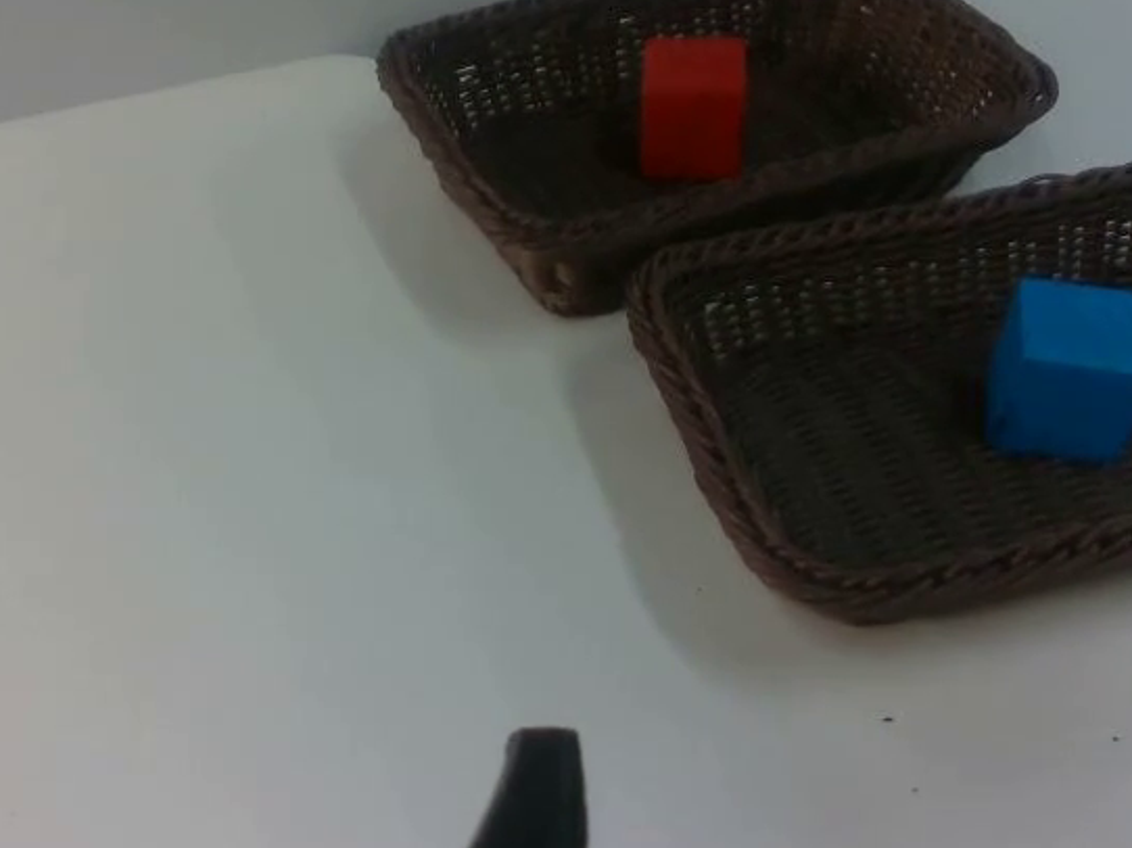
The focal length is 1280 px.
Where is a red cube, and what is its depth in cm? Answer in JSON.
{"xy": [692, 105], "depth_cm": 60.7}
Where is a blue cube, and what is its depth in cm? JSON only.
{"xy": [1070, 368], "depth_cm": 48.4}
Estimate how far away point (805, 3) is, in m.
0.705
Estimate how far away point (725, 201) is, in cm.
54.8
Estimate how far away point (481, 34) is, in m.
0.652
